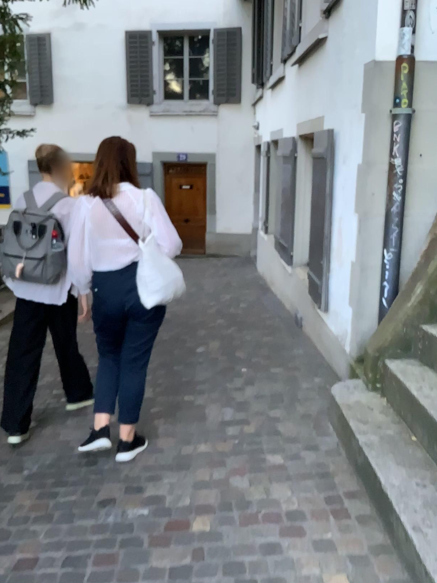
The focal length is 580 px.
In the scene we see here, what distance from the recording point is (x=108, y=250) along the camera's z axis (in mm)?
2855

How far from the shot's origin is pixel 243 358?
4828mm

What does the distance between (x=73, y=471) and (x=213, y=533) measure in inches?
36.2

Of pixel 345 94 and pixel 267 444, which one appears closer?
pixel 267 444

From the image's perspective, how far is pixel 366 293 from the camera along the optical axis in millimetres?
3860

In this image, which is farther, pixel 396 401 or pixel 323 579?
pixel 396 401

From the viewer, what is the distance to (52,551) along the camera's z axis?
2359 millimetres

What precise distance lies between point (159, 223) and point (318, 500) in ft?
4.86

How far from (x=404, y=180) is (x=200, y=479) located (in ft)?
6.93

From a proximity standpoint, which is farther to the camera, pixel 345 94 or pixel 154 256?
pixel 345 94

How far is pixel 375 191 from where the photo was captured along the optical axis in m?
3.80

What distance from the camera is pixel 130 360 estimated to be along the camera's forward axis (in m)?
3.05

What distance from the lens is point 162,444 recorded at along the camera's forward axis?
10.7 ft

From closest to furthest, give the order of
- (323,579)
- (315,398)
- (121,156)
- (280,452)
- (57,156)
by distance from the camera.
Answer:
(323,579)
(121,156)
(280,452)
(57,156)
(315,398)

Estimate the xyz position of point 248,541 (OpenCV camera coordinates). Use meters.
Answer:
(0.12, 1.00, 2.37)

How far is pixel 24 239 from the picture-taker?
3168mm

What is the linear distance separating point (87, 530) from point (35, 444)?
39.1 inches

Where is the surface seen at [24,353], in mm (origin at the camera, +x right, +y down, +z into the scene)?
(-1115, 353, 3356)

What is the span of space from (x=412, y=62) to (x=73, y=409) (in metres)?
3.02

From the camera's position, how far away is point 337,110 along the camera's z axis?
4199mm

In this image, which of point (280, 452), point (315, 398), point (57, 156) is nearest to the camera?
point (280, 452)

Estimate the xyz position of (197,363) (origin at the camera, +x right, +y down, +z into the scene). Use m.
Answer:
(-0.17, 0.59, 4.75)

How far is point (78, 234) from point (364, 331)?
200cm
